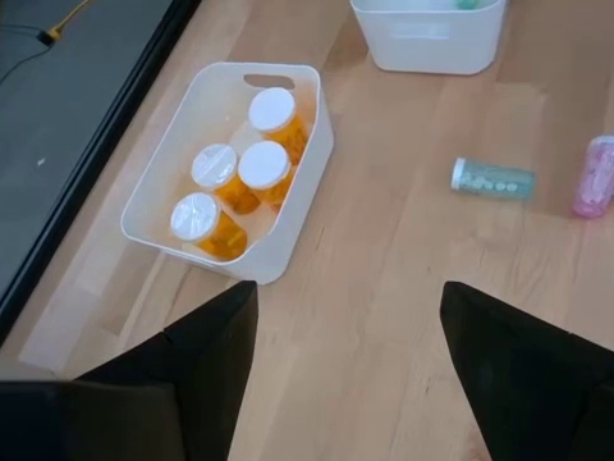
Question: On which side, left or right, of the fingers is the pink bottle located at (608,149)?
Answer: right

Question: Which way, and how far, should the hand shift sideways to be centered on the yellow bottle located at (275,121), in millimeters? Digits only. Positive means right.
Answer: -42

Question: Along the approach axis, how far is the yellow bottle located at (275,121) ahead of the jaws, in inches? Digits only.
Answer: 11.6

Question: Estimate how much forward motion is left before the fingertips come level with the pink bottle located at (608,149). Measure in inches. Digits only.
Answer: 9.1

